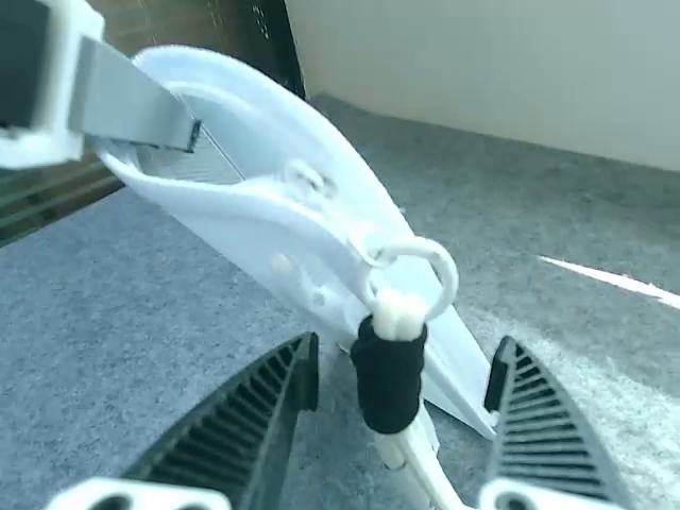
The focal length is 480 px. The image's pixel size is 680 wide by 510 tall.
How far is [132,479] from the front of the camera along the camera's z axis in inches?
2.92

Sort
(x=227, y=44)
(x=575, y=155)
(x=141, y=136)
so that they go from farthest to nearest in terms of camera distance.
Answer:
(x=227, y=44), (x=575, y=155), (x=141, y=136)

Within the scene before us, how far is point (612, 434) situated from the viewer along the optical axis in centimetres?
23.6

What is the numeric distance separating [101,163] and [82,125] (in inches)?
21.40

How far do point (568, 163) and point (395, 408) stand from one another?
391 mm

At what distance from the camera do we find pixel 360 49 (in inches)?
23.66

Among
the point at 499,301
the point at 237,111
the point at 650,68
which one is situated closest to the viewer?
the point at 237,111

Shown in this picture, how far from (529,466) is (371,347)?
4.7cm

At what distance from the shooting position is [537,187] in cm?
42.4

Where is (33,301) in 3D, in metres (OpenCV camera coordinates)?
(-0.285, 0.040, 0.428)

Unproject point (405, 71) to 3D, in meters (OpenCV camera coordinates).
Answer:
(0.061, -0.217, 0.567)

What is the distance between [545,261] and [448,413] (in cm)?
14.6

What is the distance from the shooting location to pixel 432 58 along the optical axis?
1.735 feet

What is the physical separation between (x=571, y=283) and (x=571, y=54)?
0.223 m

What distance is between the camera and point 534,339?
0.291 meters

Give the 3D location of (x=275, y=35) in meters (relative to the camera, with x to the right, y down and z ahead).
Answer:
(-0.109, -0.308, 0.672)

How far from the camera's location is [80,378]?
0.338 meters

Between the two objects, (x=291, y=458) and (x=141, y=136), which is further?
(x=291, y=458)

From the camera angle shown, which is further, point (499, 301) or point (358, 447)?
point (499, 301)

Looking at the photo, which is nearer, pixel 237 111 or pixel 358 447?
pixel 237 111

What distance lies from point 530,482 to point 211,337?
0.975ft

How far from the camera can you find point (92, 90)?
4.73 inches

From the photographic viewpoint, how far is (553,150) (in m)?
0.470
